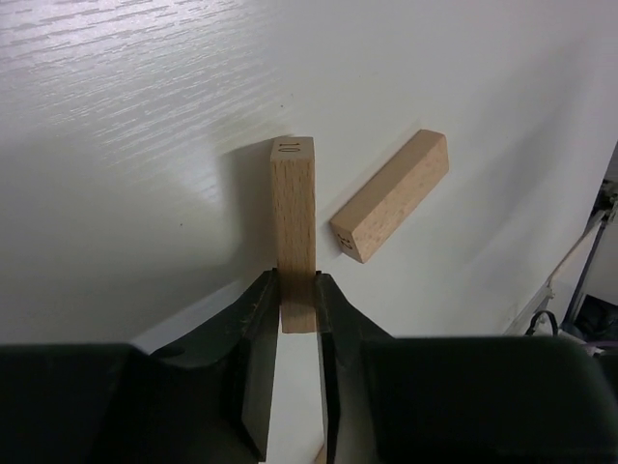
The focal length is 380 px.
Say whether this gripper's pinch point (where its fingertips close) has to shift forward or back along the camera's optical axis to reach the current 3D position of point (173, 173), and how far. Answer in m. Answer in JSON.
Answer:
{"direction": "back", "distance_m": 0.036}

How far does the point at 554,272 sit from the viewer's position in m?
0.578

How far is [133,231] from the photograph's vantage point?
0.369 feet

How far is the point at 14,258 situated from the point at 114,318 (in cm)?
3.4

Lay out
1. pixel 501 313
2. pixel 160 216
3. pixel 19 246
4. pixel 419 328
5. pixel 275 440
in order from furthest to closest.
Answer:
1. pixel 501 313
2. pixel 419 328
3. pixel 275 440
4. pixel 160 216
5. pixel 19 246

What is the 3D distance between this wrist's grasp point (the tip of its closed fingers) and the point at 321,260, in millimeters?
32

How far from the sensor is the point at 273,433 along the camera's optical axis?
0.213 meters

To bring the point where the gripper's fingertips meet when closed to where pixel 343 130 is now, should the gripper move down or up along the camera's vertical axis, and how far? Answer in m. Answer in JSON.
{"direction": "up", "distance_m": 0.060}

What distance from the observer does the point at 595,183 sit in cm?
53.0

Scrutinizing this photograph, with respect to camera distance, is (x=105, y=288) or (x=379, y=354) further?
(x=105, y=288)

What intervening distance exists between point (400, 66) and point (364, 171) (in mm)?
48

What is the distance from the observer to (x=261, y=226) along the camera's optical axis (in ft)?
0.476

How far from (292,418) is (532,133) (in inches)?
10.79

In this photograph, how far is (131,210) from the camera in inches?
4.31

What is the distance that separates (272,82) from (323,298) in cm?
7.2

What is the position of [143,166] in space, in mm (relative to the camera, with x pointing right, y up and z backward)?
(-48, 19, -107)

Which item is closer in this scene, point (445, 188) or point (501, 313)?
point (445, 188)

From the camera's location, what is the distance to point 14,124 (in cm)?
8.4

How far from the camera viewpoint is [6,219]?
90 mm

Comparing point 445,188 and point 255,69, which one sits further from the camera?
point 445,188

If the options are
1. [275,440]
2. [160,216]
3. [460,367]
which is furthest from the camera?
[275,440]

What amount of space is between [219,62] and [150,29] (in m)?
0.021

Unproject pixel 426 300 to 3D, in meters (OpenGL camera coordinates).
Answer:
(0.085, -0.051, -0.284)

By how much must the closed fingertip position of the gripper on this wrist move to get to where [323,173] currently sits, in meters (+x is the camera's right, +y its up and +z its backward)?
(0.011, 0.043, -0.008)

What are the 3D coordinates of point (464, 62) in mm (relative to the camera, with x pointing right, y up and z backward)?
(79, 88, -195)

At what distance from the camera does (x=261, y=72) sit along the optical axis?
0.120 m

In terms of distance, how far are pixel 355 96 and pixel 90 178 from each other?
101mm
